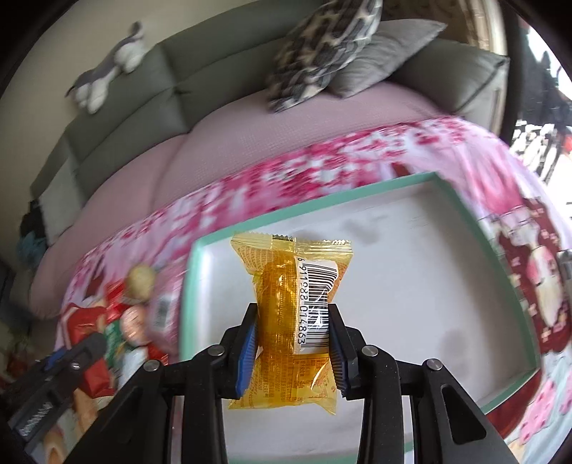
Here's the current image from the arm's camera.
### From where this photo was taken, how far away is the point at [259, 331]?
10.2 cm

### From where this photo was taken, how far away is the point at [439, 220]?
19.5 cm

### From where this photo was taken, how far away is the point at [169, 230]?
32.3 cm

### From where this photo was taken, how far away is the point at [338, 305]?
18.3 cm

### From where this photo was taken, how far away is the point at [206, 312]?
21.4 cm

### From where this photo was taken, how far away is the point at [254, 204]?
28.9 cm

